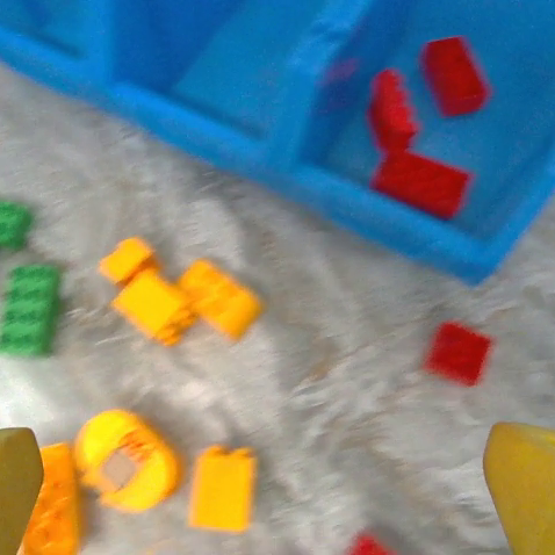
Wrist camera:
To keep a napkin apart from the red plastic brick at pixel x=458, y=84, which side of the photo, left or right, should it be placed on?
left
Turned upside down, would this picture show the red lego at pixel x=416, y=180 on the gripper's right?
no
